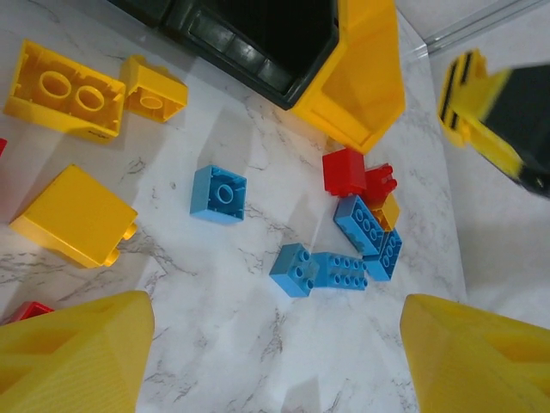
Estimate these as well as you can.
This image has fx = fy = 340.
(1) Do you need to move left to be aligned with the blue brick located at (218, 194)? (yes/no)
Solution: yes
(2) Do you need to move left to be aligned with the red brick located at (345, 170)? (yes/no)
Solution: no
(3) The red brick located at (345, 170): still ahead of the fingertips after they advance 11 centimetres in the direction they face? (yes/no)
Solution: yes
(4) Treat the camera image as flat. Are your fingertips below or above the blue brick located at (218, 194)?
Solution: below
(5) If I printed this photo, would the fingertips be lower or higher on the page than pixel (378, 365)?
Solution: higher
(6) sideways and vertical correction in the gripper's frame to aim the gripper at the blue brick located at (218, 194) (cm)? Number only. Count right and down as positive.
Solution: [-4.0, 3.1]
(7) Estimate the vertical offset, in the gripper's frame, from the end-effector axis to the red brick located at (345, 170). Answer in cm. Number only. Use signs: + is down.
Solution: 6.3
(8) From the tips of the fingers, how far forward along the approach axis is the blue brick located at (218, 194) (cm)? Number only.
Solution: 12.8
